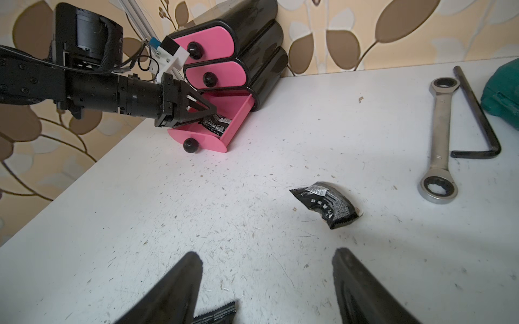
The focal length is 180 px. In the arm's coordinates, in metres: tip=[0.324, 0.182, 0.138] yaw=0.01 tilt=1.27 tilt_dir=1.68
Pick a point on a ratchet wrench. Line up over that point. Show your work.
Ratchet wrench: pixel (440, 135)
Spot straight below the gripper: (304, 308)
Error right in the picture ≈ 0.218 m
Error up in the picture ≈ 0.171 m
Picture right, in the arm's axes = (cos(yaw), sin(yaw)) = (cos(0.01), sin(0.01)) = (1.000, 0.010)
Picture up, in the arm's axes = (-sin(yaw), cos(yaw)) = (-0.010, 1.000)
Move = error right × picture right + error up × picture up = 0.218 × (1.000, 0.010) + 0.171 × (-0.010, 1.000) = (0.216, 0.173) m
Target = tip + move = (0.324, 0.182) + (0.216, 0.173) = (0.540, 0.355) m
Distance to move = √(0.216² + 0.173²) = 0.277 m
Already lined up (within 0.02 m)? 0.277 ≥ 0.02, so no
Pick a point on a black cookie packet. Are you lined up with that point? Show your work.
Black cookie packet: pixel (216, 123)
Spot straight below the gripper: (304, 308)
Error right in the picture ≈ -0.142 m
Error up in the picture ≈ 0.310 m
Picture right, in the arm's axes = (cos(yaw), sin(yaw)) = (cos(0.01), sin(0.01)) = (1.000, 0.010)
Picture up, in the arm's axes = (-sin(yaw), cos(yaw)) = (-0.010, 1.000)
Move = error right × picture right + error up × picture up = -0.142 × (1.000, 0.010) + 0.310 × (-0.010, 1.000) = (-0.145, 0.309) m
Target = tip + move = (0.324, 0.182) + (-0.145, 0.309) = (0.179, 0.491) m
Distance to move = √((-0.145)² + 0.309²) = 0.341 m
Lined up (within 0.02 m)? 0.341 ≥ 0.02, so no
